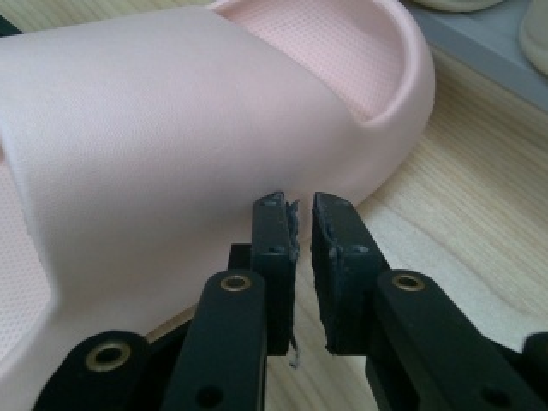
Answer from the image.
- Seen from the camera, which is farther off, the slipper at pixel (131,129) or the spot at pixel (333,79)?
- the spot at pixel (333,79)
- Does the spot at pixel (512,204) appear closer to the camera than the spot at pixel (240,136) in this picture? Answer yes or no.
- no
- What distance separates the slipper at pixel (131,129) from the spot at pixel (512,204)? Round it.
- 13 centimetres
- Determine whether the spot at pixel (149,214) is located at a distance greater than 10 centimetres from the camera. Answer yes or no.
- no
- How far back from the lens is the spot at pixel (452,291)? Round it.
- 13 centimetres
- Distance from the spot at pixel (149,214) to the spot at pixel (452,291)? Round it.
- 10 centimetres
